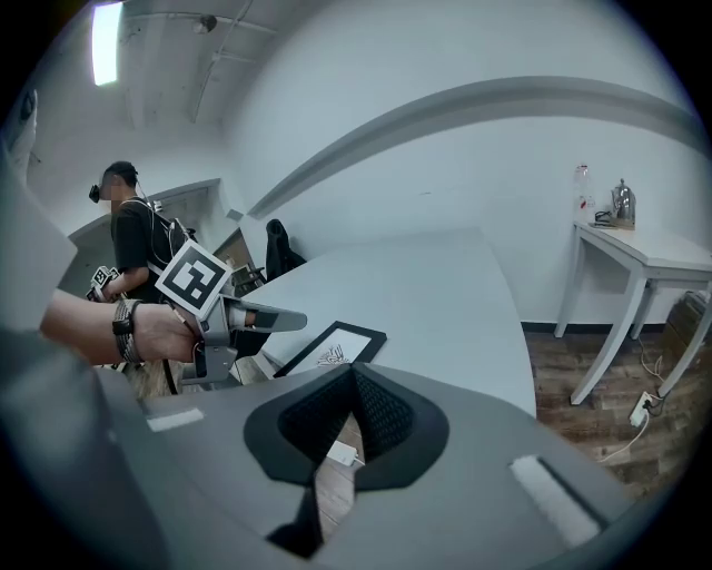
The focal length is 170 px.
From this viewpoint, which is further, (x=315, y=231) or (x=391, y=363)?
(x=315, y=231)

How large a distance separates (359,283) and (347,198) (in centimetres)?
100.1

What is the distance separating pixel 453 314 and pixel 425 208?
0.912 metres

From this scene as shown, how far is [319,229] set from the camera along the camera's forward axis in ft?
5.188

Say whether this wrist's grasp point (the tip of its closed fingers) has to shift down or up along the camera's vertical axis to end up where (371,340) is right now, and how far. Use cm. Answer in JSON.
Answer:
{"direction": "down", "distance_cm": 3.7}

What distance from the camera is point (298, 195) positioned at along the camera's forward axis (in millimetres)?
1521

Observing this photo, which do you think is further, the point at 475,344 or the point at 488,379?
the point at 475,344

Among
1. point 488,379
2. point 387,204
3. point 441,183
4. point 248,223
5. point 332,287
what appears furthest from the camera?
point 248,223

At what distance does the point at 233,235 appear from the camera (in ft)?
10.466

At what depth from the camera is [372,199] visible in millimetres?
1137

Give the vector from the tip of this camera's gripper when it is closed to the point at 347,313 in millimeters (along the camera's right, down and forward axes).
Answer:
(-12, 10, 270)

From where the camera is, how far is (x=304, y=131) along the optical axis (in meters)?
0.997

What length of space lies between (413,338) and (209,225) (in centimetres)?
606.5

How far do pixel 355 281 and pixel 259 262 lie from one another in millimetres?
2556

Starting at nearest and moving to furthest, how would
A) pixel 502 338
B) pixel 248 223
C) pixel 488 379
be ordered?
pixel 488 379 < pixel 502 338 < pixel 248 223

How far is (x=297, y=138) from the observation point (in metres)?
1.058

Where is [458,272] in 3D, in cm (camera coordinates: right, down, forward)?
(27.2, -3.6, 40.4)

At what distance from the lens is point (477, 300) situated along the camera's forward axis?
284 millimetres

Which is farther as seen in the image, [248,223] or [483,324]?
[248,223]

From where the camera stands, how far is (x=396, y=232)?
1151 millimetres

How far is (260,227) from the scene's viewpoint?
2.191 meters

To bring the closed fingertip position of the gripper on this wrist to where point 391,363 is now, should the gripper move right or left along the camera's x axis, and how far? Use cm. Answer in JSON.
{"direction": "right", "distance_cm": 5.7}

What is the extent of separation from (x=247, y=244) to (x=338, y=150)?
2.267m

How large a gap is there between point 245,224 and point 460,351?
118.72 inches

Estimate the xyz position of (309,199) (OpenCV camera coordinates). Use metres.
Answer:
(-0.440, -0.821, 1.474)

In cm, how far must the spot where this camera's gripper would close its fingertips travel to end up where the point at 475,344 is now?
20.4

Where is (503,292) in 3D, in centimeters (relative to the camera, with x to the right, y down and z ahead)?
(29.5, 1.3, 27.3)
